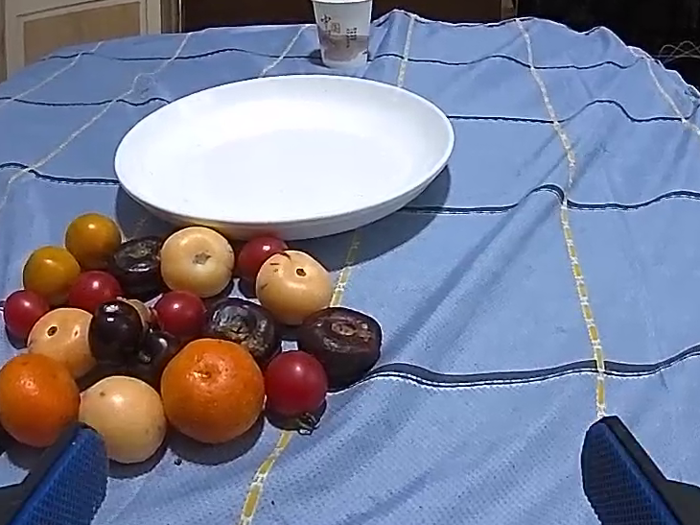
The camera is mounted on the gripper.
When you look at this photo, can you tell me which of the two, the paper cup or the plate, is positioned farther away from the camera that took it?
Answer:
The paper cup is further.
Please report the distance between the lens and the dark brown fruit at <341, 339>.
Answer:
I'd estimate 28.8 cm.
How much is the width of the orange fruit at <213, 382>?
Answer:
The orange fruit at <213, 382>: about 4.6 cm.
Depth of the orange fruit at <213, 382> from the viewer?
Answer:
24.4 cm.
